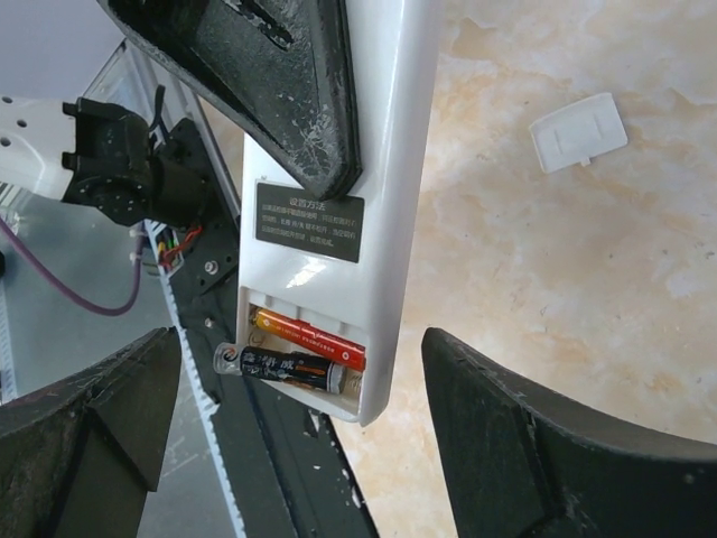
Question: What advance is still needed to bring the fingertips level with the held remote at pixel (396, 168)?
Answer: 0.013 m

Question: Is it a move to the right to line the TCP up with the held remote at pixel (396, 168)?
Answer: yes

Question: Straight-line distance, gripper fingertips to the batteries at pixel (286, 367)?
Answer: 0.009 m

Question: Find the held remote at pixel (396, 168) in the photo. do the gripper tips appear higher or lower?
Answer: lower

